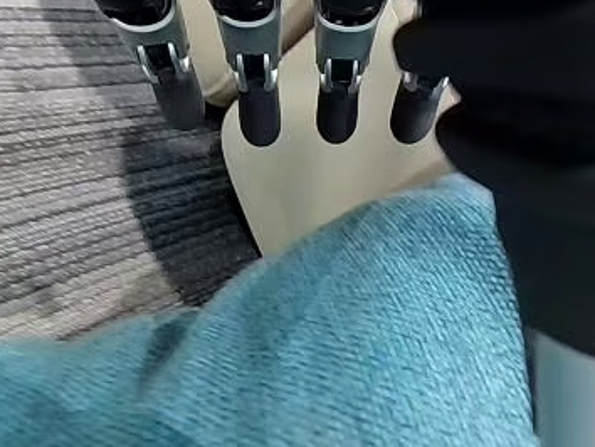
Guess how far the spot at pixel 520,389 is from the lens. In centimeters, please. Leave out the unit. 10.4
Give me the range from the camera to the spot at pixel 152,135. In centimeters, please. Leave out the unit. 48.2
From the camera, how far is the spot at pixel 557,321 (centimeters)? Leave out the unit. 6.1
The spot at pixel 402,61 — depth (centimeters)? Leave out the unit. 7.1
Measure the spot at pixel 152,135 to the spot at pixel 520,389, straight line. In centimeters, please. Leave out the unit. 43.3
